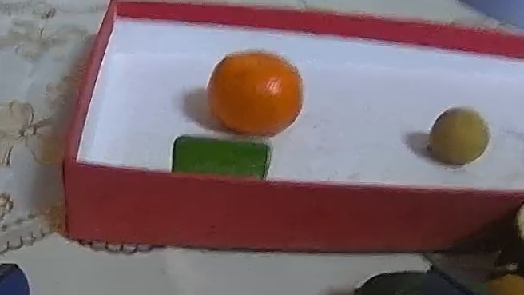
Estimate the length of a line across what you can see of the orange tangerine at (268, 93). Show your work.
True size ≈ 4.6 cm
Endpoints: (208, 93), (302, 93)
Size in pixels = 302 - 208 = 94 px
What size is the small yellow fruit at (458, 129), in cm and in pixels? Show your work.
True size ≈ 2.8 cm
Endpoints: (458, 108), (458, 165)
Size in pixels = 165 - 108 = 57 px
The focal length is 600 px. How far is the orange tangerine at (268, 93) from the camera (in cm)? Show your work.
Distance = focal length * true size / size in pixels = 600 * 4.6 / 94 = 29.4 cm
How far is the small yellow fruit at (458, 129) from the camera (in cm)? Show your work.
Distance = focal length * true size / size in pixels = 600 * 2.8 / 57 = 29.5 cm
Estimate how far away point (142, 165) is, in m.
0.259
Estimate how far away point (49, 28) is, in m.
0.393
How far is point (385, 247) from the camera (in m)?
0.220
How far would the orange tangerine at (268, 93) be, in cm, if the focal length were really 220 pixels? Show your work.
Distance = focal length * true size / size in pixels = 220 * 4.6 / 94 = 10.8 cm
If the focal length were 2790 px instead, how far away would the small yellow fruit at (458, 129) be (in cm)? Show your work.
Distance = focal length * true size / size in pixels = 2790 * 2.8 / 57 = 137.1 cm
